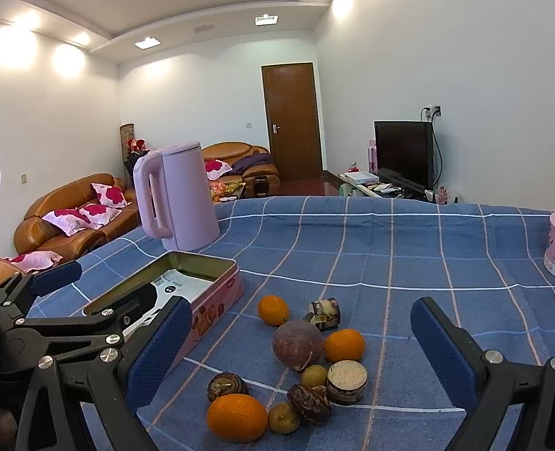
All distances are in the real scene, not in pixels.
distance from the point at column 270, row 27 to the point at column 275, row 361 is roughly 476 cm
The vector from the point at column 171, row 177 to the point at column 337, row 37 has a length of 345 cm.
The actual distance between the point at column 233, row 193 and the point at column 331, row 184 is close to 201 cm.
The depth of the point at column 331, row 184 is 408 cm.
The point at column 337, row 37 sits 278 cm from the camera.
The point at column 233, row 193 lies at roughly 257 cm from the camera.
